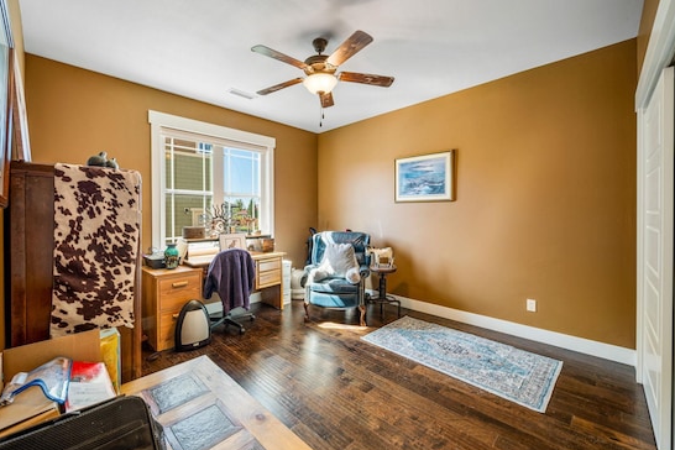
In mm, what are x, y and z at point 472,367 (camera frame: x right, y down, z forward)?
(1070, 1141, 2541)

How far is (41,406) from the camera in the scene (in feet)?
3.31

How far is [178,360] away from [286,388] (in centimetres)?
105

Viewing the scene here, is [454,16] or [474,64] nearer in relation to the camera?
[454,16]

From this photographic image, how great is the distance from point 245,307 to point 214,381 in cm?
157

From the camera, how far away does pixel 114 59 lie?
2517mm

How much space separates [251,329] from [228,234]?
1.14 meters

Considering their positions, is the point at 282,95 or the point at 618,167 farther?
the point at 282,95

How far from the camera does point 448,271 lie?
365 centimetres

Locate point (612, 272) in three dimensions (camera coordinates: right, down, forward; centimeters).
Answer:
(229, 39, 270)

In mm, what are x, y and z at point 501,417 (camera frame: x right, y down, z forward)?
(1000, 1185, 1980)

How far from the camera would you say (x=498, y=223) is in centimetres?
327

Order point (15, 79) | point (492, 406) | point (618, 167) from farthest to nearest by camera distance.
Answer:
point (618, 167), point (492, 406), point (15, 79)

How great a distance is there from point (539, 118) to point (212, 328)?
3857 mm

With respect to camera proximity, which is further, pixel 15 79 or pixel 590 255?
pixel 590 255

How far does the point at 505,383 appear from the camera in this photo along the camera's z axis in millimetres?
2327

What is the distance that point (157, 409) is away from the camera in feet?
4.92

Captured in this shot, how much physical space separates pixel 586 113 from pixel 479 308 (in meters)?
2.10

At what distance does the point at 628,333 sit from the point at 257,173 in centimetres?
423

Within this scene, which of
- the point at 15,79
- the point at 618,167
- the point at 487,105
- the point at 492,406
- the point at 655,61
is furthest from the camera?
the point at 487,105

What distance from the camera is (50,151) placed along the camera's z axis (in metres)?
2.51

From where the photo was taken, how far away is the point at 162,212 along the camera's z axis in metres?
3.24

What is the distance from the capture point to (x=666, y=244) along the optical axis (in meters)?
1.58
